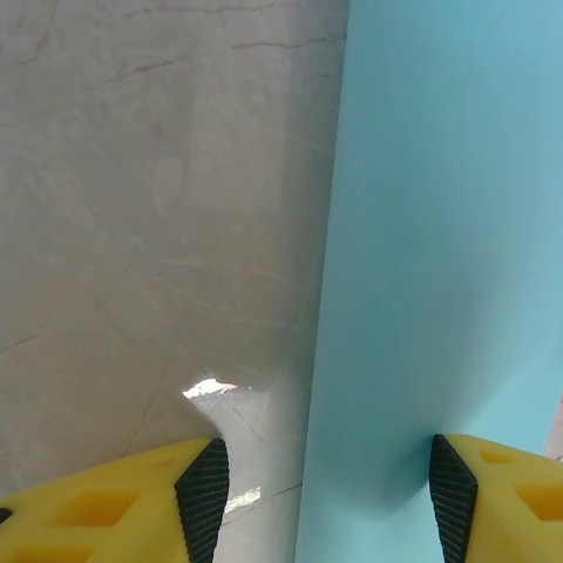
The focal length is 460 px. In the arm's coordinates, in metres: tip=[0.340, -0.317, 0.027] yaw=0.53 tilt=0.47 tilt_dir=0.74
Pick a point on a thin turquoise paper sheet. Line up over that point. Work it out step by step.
Thin turquoise paper sheet: at (496, 117)
Spot straight below the gripper: (313, 441)
Error right in the picture: about 0.038 m
Error up in the picture: about 0.065 m
Picture right, in the arm's axes = (cos(yaw), sin(yaw)) = (cos(0.53), sin(0.53)) = (0.863, 0.506)
Picture up, in the arm's axes = (-sin(yaw), cos(yaw)) = (-0.506, 0.863)
Move = error right * picture right + error up * picture up = 0.038 * (0.863, 0.506) + 0.065 * (-0.506, 0.863) = (0.000, 0.075) m
Target = tip + move = (0.340, -0.317) + (0.000, 0.075) = (0.340, -0.242) m
Length of the move = sqrt(0.000^2 + 0.075^2) = 0.075 m
Lined up already (within 0.02 m)? 0.075 >= 0.02, so no
